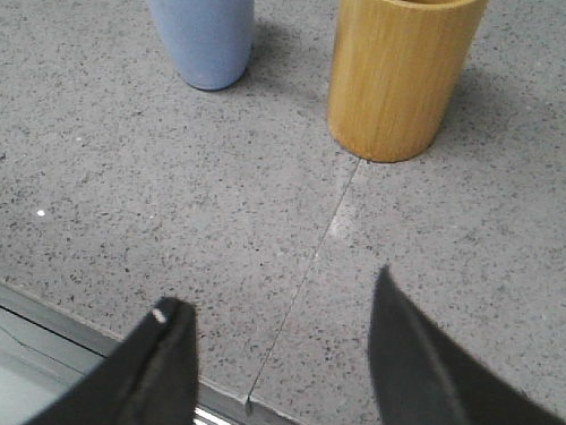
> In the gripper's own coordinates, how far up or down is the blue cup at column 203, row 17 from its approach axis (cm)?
It's 4.3 centimetres up.
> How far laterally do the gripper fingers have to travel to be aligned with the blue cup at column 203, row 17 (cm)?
4.7 centimetres left.
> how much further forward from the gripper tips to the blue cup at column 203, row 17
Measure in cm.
27.1 centimetres from the fingertips.
